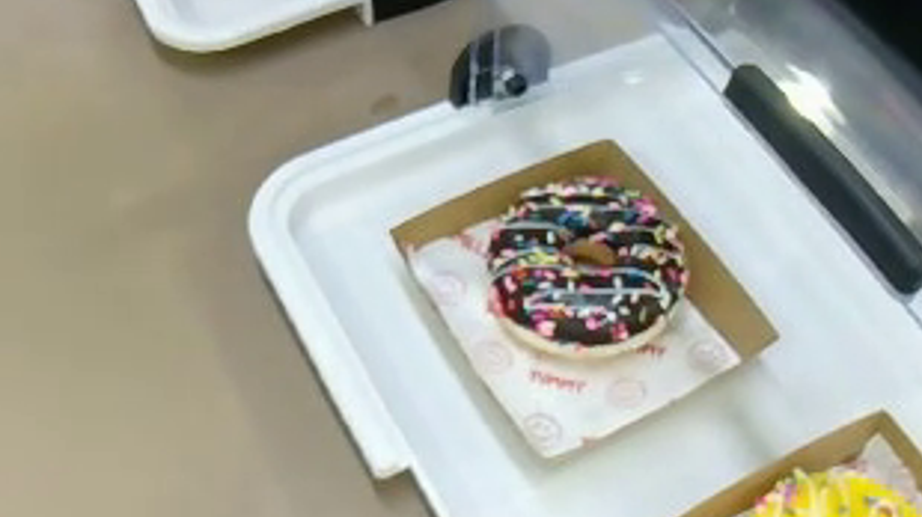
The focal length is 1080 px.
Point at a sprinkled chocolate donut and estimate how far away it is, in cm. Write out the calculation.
Pixel: (581, 257)
Edges: (489, 267), (685, 267)
Size in pixels = 685 - 489 = 196 px
Physical size ≈ 9.1 cm
Depth = focal length · physical size / size in pixels = 1080 · 9.1 / 196 = 50.1 cm
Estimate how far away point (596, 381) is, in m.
0.49
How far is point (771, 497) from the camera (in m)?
0.44
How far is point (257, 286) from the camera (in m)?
0.53
